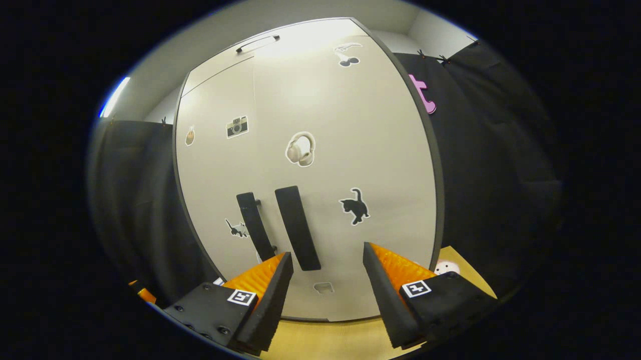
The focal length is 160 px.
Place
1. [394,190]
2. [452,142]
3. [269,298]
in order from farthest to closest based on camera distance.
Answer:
[452,142], [394,190], [269,298]

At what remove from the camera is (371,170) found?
233 mm

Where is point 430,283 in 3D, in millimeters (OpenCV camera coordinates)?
(66, 68, 61)

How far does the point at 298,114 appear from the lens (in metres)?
0.242

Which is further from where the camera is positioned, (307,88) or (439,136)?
(439,136)

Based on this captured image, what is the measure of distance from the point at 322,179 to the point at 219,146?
20.6 centimetres

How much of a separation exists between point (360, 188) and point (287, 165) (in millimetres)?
119

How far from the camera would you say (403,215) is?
22.8 cm

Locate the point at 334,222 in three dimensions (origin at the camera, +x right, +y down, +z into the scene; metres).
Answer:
(0.020, 0.067, 0.240)

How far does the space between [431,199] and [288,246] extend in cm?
25.5

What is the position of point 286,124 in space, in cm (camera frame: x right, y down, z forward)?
(-5.8, -11.3, 24.6)

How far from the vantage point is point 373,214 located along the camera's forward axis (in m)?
0.234

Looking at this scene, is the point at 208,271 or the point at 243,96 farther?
the point at 208,271

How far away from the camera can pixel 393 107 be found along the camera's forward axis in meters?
0.214

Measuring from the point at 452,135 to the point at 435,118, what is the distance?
15.0cm

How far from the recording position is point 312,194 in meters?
0.241

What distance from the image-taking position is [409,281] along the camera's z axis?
0.250ft

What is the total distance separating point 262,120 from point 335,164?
156mm

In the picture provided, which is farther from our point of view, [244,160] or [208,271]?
[208,271]

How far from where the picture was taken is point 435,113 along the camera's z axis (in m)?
0.639

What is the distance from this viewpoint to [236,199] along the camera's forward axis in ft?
0.796

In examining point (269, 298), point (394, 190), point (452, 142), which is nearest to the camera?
point (269, 298)

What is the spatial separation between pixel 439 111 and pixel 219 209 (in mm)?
1068
